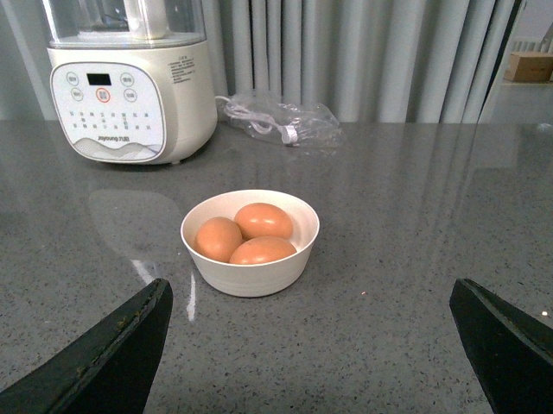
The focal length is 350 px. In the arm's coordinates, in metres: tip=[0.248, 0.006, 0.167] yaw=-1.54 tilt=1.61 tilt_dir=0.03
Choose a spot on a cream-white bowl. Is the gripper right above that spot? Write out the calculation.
Cream-white bowl: pixel (251, 272)
Spot straight below the gripper: below the picture
Error right in the picture ≈ -0.030 m
Error up in the picture ≈ 0.126 m
Picture right, in the arm's axes = (cos(yaw), sin(yaw)) = (cos(-1.54), sin(-1.54)) = (0.031, -1.000)
Picture up, in the arm's axes = (-sin(yaw), cos(yaw)) = (1.000, 0.031)
Move = error right × picture right + error up × picture up = -0.030 × (0.031, -1.000) + 0.126 × (1.000, 0.031) = (0.125, 0.034) m
Goal = tip + move = (0.248, 0.006) + (0.125, 0.034) = (0.373, 0.040) m
Distance to move = √(0.125² + 0.034²) = 0.130 m
Lined up (within 0.02 m)? 0.130 ≥ 0.02, so no
